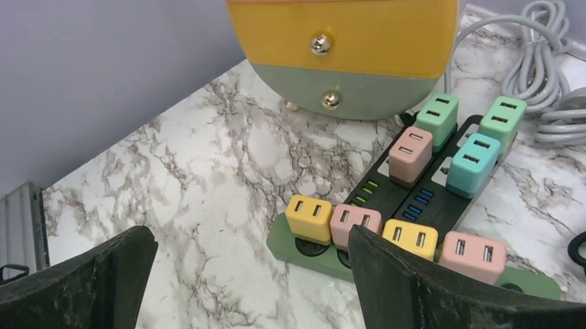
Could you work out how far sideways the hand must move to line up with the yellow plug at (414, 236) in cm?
I'd say 12.8 centimeters to the right.
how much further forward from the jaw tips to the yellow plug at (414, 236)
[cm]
Something like 6.3 centimeters.
